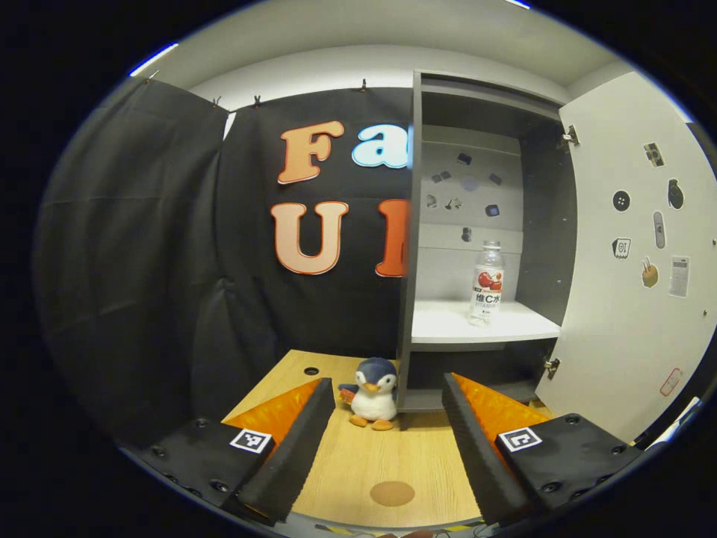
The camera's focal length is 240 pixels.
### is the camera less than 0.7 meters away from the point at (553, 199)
yes

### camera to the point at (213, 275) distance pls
Its depth is about 0.88 meters.

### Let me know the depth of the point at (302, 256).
Close to 0.92 meters.

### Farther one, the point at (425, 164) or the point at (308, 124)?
The point at (308, 124) lies farther out.

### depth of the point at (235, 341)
Roughly 0.94 meters.

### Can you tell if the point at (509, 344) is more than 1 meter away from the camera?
no

